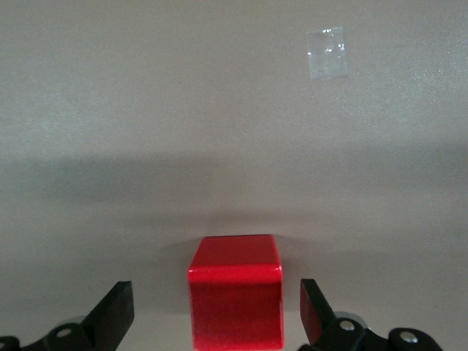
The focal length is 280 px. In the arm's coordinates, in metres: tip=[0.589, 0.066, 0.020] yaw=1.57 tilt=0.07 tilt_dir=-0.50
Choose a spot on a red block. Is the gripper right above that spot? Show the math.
Red block: pixel (235, 291)
Spot straight below the gripper: (218, 285)
Offset right in the picture ≈ 0.011 m
Offset up in the picture ≈ 0.005 m, ignoring height (the point only appears below the landing spot because of the viewpoint)
Picture right, in the arm's axes = (cos(yaw), sin(yaw)) = (cos(1.57), sin(1.57)) = (0.001, 1.000)
Picture up, in the arm's axes = (-sin(yaw), cos(yaw)) = (-1.000, 0.001)
Move = offset right × picture right + offset up × picture up = 0.011 × (0.001, 1.000) + 0.005 × (-1.000, 0.001) = (-0.005, 0.011) m
Target = tip + move = (0.589, 0.066) + (-0.005, 0.011) = (0.584, 0.077) m
Length of the move = √((-0.005)² + 0.011²) = 0.012 m
Lined up (within 0.02 m)? 0.012 < 0.02, so yes
